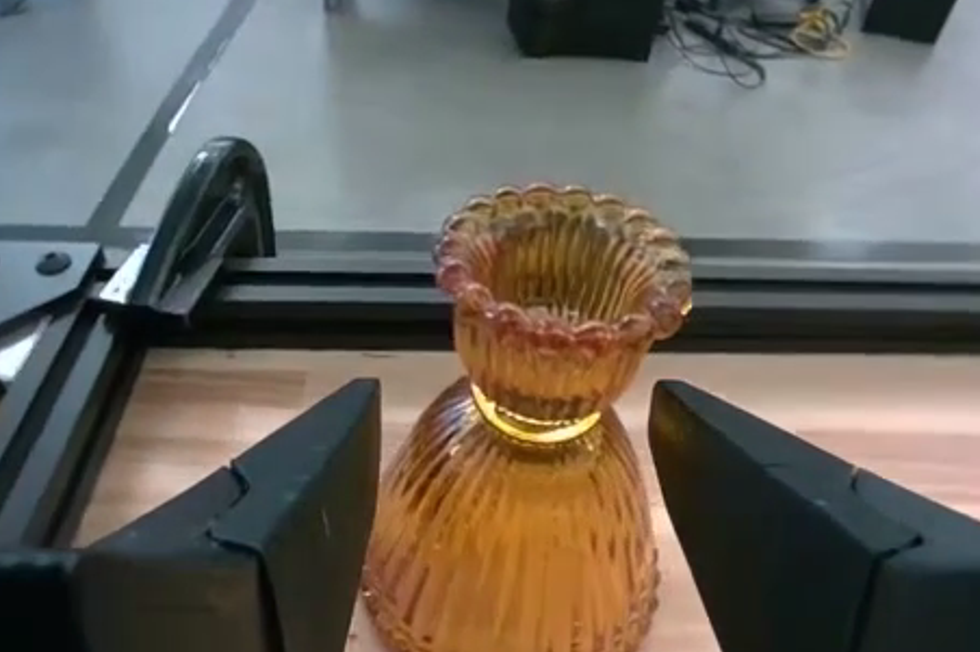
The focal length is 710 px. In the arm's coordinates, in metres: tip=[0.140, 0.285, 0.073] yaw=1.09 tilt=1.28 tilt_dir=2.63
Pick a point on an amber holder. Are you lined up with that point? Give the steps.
Amber holder: pixel (536, 432)
Going straight down, the gripper lands at: (514, 431)
Gap right in the image: about 0.004 m
Gap up in the image: about 0.000 m
Image right, in the arm's axes = (cos(yaw), sin(yaw)) = (cos(1.09), sin(1.09)) = (0.462, 0.887)
Image up, in the arm's axes = (-sin(yaw), cos(yaw)) = (-0.887, 0.462)
Move = gap right * image right + gap up * image up = 0.004 * (0.462, 0.887) + 0.000 * (-0.887, 0.462) = (0.002, 0.004) m
New position = tip + move = (0.140, 0.285) + (0.002, 0.004) = (0.142, 0.289) m
Length of the move = sqrt(0.002^2 + 0.004^2) = 0.004 m
Lined up (within 0.02 m)? 0.004 < 0.02, so yes
